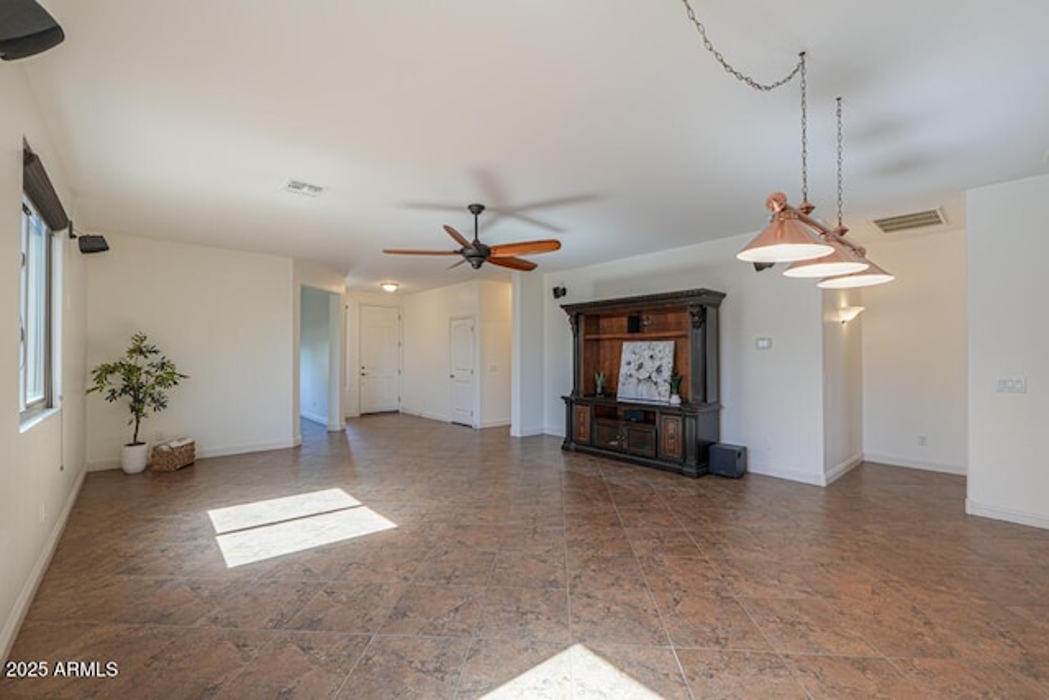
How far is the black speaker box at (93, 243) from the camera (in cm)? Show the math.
Endpoints: (77, 245), (108, 242)
Real size ≈ 29.3 cm
Apparent size = √((108 - 77)² + (245 - 242)²) = 31 px
Focal length ≈ 490 px
Depth = focal length · real size / apparent size = 490 · 29.3 / 31 = 463.1 cm
